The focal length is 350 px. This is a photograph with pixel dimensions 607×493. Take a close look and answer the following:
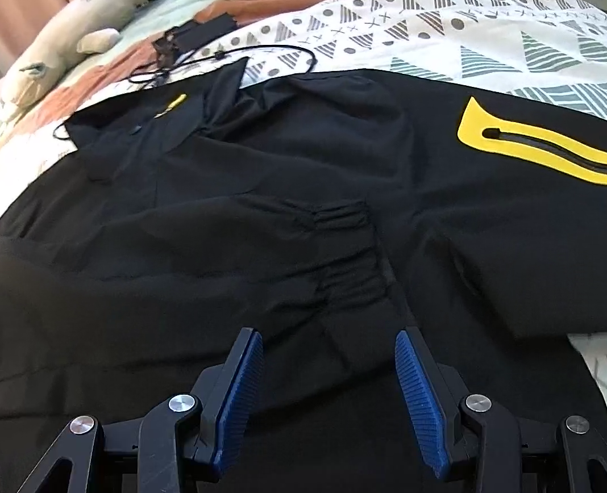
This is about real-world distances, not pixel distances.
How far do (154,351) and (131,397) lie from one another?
0.032 m

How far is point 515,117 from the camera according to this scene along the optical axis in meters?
0.229

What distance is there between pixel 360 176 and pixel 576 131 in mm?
186

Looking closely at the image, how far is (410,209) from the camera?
0.198 meters

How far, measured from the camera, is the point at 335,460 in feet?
0.438

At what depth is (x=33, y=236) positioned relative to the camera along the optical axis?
29.6 centimetres

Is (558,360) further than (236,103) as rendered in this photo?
No

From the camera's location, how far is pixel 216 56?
0.404 meters

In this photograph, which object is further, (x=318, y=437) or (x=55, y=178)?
(x=55, y=178)

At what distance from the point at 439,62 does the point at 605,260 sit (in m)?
0.251

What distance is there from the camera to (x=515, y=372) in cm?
13.2

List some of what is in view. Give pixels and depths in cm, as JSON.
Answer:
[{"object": "plush toy", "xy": [78, 38], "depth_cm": 68.2}]

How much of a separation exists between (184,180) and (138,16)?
37.40 inches

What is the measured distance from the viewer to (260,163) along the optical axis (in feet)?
0.832

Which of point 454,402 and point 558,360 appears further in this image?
point 558,360

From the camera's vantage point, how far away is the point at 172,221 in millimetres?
243

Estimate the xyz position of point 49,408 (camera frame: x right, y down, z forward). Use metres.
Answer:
(-0.182, 0.113, 0.179)

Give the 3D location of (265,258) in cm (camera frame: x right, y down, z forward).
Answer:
(-2.2, 0.7, 20.4)
